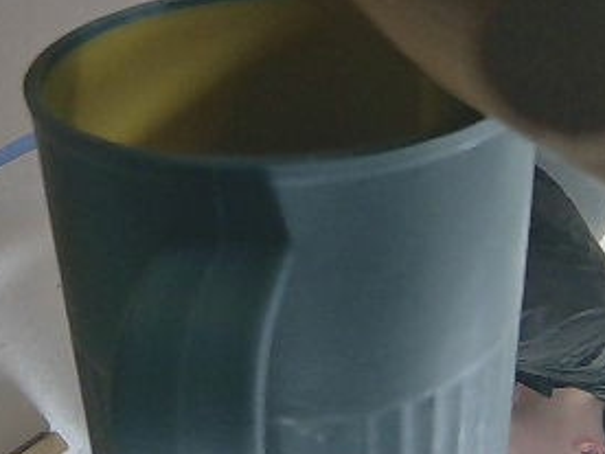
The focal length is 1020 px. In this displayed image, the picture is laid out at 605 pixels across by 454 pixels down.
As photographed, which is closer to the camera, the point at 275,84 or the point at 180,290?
the point at 180,290

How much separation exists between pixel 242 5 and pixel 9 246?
1.182 ft

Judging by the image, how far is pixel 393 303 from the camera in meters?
0.141

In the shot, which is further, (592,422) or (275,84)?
(592,422)

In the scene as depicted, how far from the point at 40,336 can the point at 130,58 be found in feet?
1.445

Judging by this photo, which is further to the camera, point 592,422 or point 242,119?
point 592,422

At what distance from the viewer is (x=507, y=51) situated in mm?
128

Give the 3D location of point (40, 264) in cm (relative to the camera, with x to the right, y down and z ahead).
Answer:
(-13.8, 2.0, 53.0)

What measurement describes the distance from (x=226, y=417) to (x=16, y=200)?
0.366 meters

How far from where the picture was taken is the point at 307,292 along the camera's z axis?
137 mm

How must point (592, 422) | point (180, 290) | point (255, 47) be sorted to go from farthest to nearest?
1. point (592, 422)
2. point (255, 47)
3. point (180, 290)

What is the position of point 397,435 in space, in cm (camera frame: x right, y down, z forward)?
(1.3, 2.9, 15.1)

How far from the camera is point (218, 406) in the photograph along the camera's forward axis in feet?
0.445

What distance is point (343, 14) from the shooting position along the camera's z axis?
14.4 cm

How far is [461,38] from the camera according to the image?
13.1 cm

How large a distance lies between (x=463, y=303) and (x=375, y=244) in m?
0.020

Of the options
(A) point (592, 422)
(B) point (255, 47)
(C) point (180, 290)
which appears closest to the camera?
(C) point (180, 290)

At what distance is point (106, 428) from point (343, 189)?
0.047m

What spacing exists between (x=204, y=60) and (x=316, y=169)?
0.048 m

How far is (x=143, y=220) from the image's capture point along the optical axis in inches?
5.32

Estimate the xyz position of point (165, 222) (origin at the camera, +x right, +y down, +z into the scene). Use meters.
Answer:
(-0.018, -0.001, 0.134)

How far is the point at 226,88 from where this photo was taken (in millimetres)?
170

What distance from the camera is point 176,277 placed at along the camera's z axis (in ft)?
0.446
